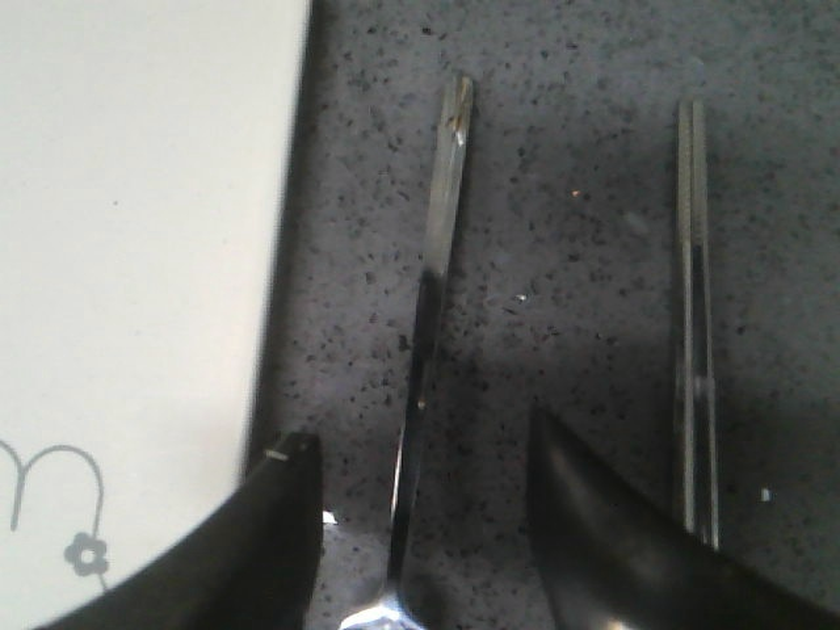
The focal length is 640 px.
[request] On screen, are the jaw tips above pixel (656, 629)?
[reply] yes
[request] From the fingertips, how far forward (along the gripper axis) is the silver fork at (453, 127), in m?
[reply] 0.089
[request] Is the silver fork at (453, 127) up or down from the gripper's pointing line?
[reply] up
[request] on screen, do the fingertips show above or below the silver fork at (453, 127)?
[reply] below
